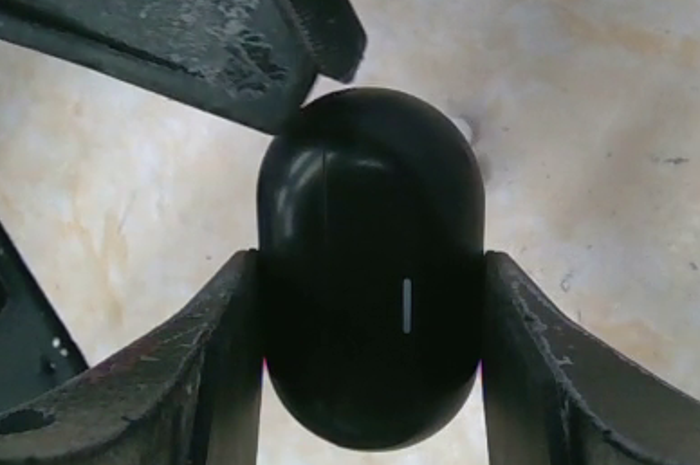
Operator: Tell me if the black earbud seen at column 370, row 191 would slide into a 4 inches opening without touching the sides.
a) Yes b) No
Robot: a) Yes
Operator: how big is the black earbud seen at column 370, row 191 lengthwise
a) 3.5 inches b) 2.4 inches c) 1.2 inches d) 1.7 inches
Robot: b) 2.4 inches
